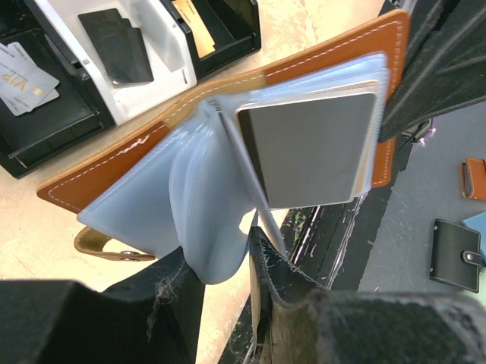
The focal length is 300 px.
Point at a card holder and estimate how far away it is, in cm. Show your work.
Pixel: (456, 257)
Edges: (454, 285), (459, 225)
Size in the image = sqrt((459 - 454)^2 + (285 - 225)^2) = 60 px
Real size: about 10.3 cm
Distance from the camera = focal length * real size / size in the image = 300 * 10.3 / 60 = 51.5 cm
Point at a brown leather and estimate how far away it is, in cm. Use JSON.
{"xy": [73, 189], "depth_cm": 11.5}
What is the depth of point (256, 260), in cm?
9.9
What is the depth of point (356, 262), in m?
0.451
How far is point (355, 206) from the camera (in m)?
0.472
